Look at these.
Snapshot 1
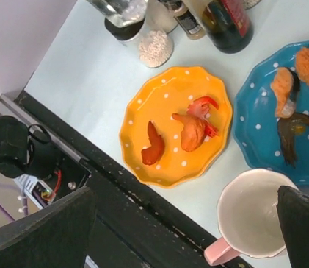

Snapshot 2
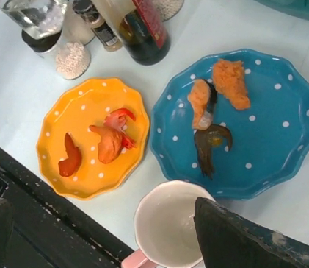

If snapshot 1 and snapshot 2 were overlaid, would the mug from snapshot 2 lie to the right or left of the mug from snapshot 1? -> Left.
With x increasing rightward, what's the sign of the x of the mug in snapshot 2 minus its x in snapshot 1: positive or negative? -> Negative.
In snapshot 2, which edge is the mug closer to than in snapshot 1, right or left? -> Left.
